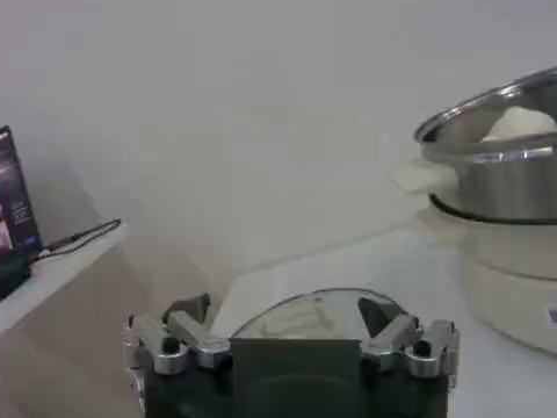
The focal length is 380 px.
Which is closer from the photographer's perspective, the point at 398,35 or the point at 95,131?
the point at 398,35

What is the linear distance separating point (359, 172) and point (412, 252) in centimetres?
18.4

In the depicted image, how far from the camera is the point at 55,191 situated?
85.6 centimetres

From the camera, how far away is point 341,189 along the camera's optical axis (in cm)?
75.6

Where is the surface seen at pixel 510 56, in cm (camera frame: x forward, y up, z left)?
(62.8, 24.8, -37.5)

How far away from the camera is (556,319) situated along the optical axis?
34.3 cm

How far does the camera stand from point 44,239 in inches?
35.23

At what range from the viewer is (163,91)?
2.454ft

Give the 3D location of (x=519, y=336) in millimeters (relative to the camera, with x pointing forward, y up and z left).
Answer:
(385, -126, -239)

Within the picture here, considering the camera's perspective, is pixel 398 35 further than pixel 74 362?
No

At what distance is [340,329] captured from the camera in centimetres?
52.4

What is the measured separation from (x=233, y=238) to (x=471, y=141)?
50.2 centimetres

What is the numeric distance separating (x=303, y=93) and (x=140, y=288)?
23.08 inches

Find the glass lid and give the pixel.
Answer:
(304, 314)

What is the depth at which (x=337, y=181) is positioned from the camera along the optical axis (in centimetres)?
75.3

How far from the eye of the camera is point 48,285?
0.507 metres

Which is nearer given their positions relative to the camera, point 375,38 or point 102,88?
point 375,38

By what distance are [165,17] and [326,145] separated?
385 millimetres

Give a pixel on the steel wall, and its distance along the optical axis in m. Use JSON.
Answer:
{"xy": [548, 168], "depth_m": 0.285}
